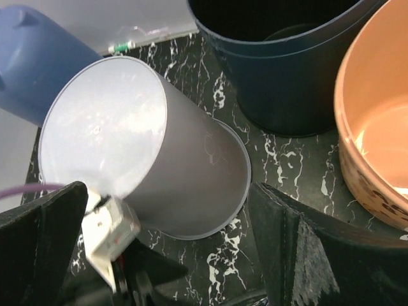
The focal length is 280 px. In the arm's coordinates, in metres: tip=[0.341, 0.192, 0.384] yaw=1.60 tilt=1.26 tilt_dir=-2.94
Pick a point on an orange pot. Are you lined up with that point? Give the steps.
Orange pot: at (395, 128)
Spot straight below the gripper: (276, 230)
Offset right in the image ≈ 0.196 m
Offset up in the image ≈ 0.144 m
Image right, in the arm's axes = (cos(yaw), sin(yaw)) = (cos(1.60), sin(1.60)) = (-0.029, 1.000)
Image up, in the arm's axes = (-sin(yaw), cos(yaw)) = (-1.000, -0.029)
Move = offset right × image right + offset up × image up = 0.196 × (-0.029, 1.000) + 0.144 × (-1.000, -0.029) = (-0.150, 0.192) m
Goal = tip + move = (0.341, 0.192) + (-0.150, 0.192) = (0.191, 0.384) m
Length of the move = √((-0.150)² + 0.192²) = 0.244 m
Lined up (within 0.02 m)? 0.244 ≥ 0.02, so no
